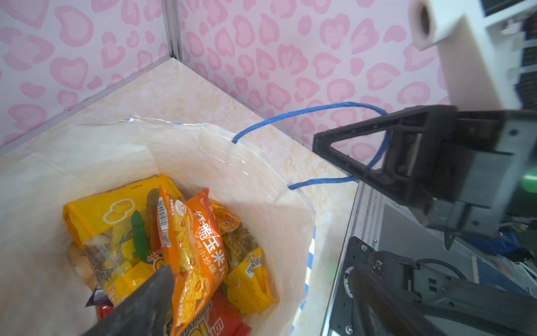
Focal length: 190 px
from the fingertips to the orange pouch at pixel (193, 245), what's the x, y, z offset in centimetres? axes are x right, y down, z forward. (-7.3, 2.8, 10.9)
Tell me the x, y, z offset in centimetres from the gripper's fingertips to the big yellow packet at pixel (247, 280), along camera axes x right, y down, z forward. (-1.9, 9.6, 16.8)
